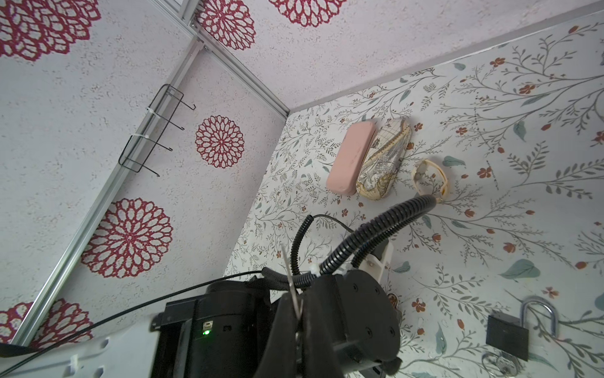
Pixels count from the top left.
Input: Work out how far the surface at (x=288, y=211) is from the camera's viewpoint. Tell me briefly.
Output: 59.1cm from the camera.
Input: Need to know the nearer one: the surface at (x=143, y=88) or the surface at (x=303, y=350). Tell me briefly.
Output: The surface at (x=303, y=350) is closest.
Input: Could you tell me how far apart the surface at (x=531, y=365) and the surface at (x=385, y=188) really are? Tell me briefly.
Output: Straight line: 24.9cm.
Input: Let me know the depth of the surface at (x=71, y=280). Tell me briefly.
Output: Approximately 52.5cm.
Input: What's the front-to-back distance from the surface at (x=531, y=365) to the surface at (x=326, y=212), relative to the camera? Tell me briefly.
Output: 27.2cm farther.
